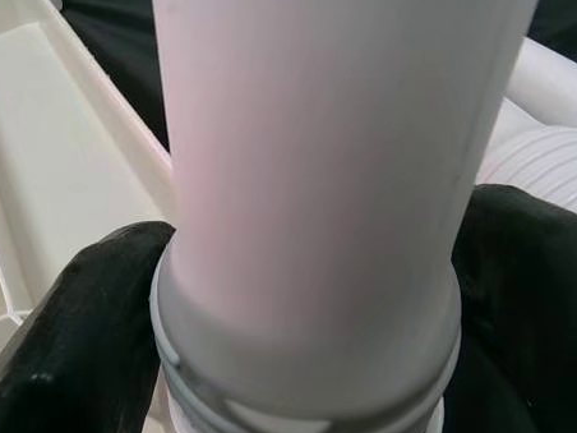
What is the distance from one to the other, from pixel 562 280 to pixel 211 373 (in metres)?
0.044

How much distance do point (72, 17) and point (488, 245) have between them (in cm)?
35.9

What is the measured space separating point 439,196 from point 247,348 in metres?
0.028

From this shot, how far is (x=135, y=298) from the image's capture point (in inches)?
2.73

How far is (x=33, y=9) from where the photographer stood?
32.9 cm

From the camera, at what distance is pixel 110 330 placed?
0.064 meters

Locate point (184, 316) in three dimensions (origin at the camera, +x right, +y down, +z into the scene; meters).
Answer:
(-0.013, 0.012, 0.064)

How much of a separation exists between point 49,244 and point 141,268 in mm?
121

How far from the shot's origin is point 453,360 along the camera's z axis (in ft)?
0.230

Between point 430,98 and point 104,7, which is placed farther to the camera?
point 104,7

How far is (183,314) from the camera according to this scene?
0.064 m

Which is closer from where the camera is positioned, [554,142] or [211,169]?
[211,169]

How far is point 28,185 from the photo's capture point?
0.202 m

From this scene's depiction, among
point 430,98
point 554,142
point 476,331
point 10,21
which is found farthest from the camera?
point 10,21

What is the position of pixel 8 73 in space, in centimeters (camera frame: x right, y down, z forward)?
(-16.4, -8.3, 28.8)

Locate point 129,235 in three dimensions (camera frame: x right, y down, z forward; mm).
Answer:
(-25, 3, 81)

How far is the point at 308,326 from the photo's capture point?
0.058 metres

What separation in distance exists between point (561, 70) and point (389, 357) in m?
0.212

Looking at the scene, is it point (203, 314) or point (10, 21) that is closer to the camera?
point (203, 314)

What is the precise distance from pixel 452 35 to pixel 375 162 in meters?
0.014

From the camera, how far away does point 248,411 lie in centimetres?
6.3

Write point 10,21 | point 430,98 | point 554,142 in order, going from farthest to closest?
point 10,21, point 554,142, point 430,98

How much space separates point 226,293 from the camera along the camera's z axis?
59mm
